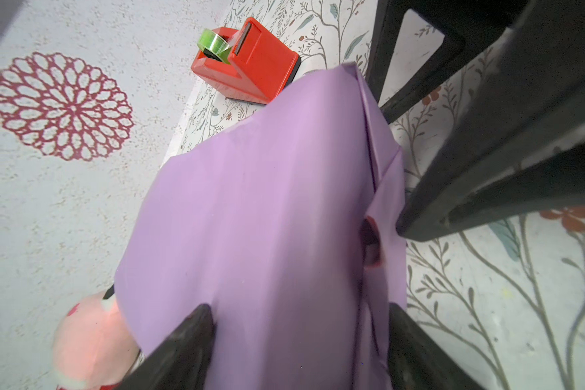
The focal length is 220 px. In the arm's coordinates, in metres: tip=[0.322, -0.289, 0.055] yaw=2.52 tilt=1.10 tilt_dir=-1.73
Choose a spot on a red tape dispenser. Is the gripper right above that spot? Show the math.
Red tape dispenser: pixel (263, 66)
Going straight down, the gripper lands at: (299, 317)
Offset right in the image ≈ -0.060 m
Offset up in the image ≈ 0.212 m
Image right, in the arm's axes = (cos(yaw), sin(yaw)) = (cos(2.52), sin(2.52)) = (-0.813, 0.582)
Image up, in the arm's axes = (-sin(yaw), cos(yaw)) = (-0.582, -0.813)
Move = offset right × image right + offset up × image up = -0.060 × (-0.813, 0.582) + 0.212 × (-0.582, -0.813) = (-0.075, -0.207) m
Goal = tip + move = (0.322, -0.289) + (-0.075, -0.207) = (0.247, -0.496) m
Distance to move = √((-0.075)² + (-0.207)²) = 0.220 m
Lined up (within 0.02 m)? 0.220 ≥ 0.02, so no
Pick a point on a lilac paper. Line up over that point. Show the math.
Lilac paper: pixel (256, 207)
Going straight down, the gripper lands at: (299, 317)
Offset right in the image ≈ -0.002 m
Offset up in the image ≈ 0.039 m
Image right, in the arm's axes = (cos(yaw), sin(yaw)) = (cos(2.52), sin(2.52)) = (-0.813, 0.582)
Image up, in the arm's axes = (-sin(yaw), cos(yaw)) = (-0.582, -0.813)
Move = offset right × image right + offset up × image up = -0.002 × (-0.813, 0.582) + 0.039 × (-0.582, -0.813) = (-0.021, -0.033) m
Goal = tip + move = (0.322, -0.289) + (-0.021, -0.033) = (0.301, -0.322) m
Distance to move = √((-0.021)² + (-0.033)²) = 0.039 m
Lined up before moving (within 0.02 m)? 0.039 ≥ 0.02, so no
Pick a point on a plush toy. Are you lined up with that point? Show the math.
Plush toy: pixel (96, 350)
Going straight down, the gripper lands at: (299, 317)
Offset right in the image ≈ -0.289 m
Offset up in the image ≈ -0.036 m
Image right, in the arm's axes = (cos(yaw), sin(yaw)) = (cos(2.52), sin(2.52)) = (-0.813, 0.582)
Image up, in the arm's axes = (-sin(yaw), cos(yaw)) = (-0.582, -0.813)
Move = offset right × image right + offset up × image up = -0.289 × (-0.813, 0.582) + (-0.036) × (-0.582, -0.813) = (0.256, -0.139) m
Goal = tip + move = (0.322, -0.289) + (0.256, -0.139) = (0.578, -0.428) m
Distance to move = √(0.256² + (-0.139)²) = 0.291 m
Lined up (within 0.02 m)? 0.291 ≥ 0.02, so no
